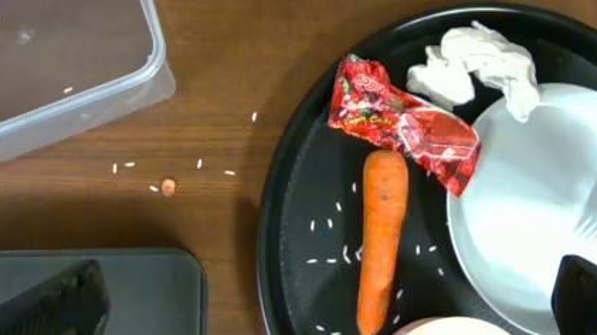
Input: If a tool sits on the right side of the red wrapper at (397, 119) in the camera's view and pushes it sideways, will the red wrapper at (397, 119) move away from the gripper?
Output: no
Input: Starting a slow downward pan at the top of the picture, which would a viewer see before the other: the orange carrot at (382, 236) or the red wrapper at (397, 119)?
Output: the red wrapper
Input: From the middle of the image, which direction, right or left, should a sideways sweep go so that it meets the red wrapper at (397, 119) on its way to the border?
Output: right
